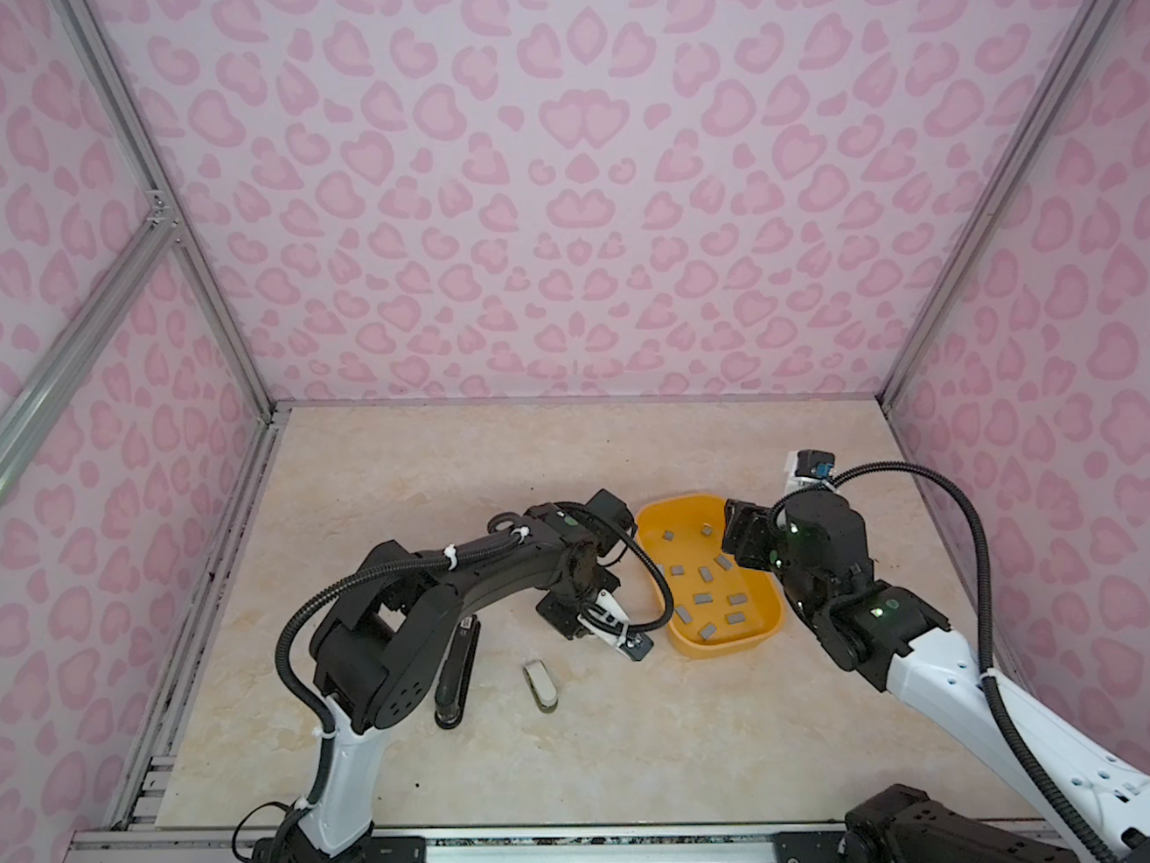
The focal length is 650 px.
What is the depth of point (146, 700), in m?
0.925
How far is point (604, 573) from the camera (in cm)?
86.1
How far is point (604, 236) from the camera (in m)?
1.022
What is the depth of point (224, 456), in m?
1.152
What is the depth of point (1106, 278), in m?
0.805
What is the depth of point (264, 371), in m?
1.212
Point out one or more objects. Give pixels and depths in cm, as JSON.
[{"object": "grey mini stapler", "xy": [540, 680], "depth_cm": 86.0}, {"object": "aluminium frame left diagonal", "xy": [161, 228], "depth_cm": 91.5}]
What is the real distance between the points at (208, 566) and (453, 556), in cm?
70.0
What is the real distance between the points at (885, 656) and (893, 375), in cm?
82.8
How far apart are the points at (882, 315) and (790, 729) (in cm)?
71.0
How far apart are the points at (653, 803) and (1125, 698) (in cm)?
58.4
